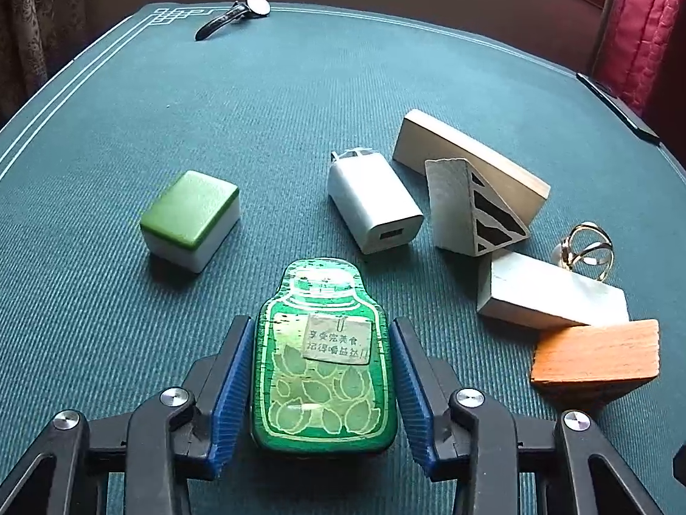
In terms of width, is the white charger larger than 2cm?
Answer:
yes
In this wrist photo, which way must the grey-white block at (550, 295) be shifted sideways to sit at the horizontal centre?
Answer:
left
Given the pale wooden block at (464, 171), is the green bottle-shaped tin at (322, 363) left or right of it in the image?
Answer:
left
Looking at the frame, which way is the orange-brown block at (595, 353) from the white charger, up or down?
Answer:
down
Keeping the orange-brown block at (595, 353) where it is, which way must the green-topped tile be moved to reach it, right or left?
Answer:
right
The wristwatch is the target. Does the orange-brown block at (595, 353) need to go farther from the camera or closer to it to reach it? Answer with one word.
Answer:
farther
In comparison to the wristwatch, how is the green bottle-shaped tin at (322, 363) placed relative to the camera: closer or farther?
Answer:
closer
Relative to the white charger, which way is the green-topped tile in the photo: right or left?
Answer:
left
